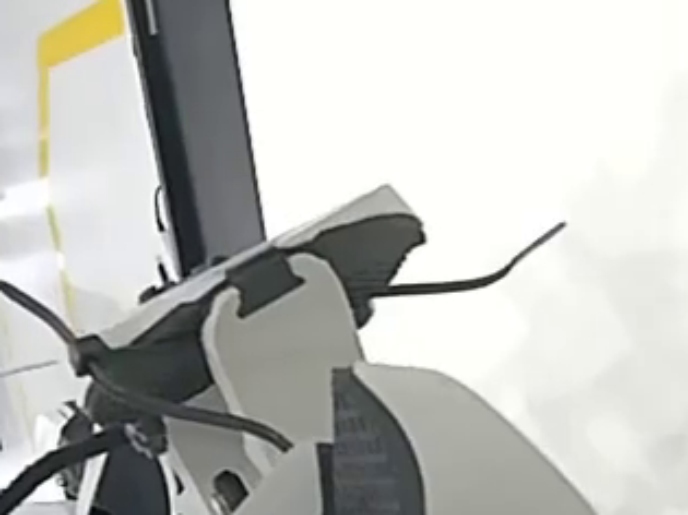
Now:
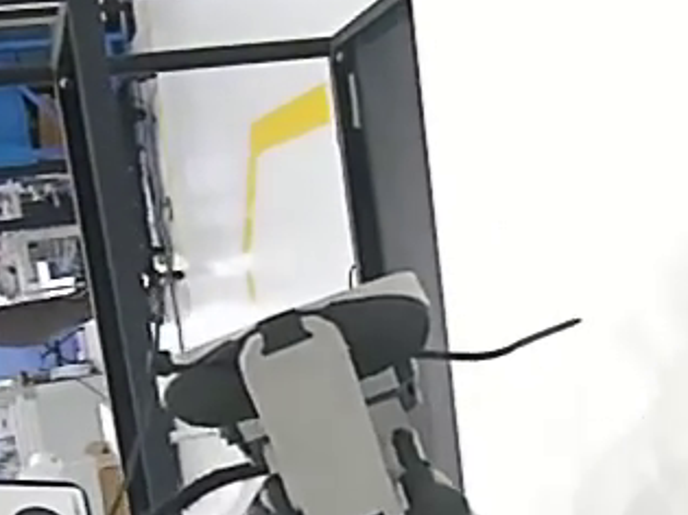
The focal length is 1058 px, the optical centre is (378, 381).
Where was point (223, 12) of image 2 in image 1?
out of view
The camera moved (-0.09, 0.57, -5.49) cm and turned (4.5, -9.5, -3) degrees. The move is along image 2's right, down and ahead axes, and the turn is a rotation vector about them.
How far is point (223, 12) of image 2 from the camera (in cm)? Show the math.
In image 1: out of view, so can't triangulate
Depth by eye ≈ 279.1 cm
